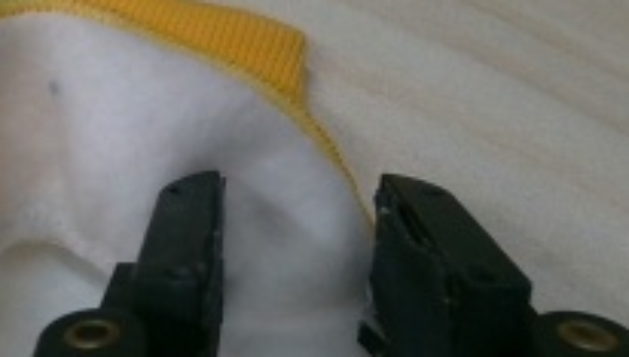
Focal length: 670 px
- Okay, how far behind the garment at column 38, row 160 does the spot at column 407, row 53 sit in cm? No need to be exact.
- 3 centimetres
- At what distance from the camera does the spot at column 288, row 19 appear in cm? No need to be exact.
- 13 centimetres
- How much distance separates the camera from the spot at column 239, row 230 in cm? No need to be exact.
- 9 centimetres
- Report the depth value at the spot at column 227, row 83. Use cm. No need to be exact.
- 9 centimetres
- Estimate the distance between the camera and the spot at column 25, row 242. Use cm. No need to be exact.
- 10 centimetres
